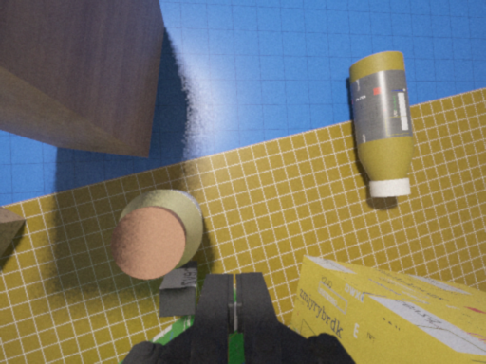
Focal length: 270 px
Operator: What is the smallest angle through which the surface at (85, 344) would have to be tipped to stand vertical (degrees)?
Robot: 90
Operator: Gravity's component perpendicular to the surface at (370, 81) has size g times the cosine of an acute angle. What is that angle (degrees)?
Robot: 50
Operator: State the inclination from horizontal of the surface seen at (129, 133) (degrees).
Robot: 90
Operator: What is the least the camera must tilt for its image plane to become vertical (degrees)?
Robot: 81
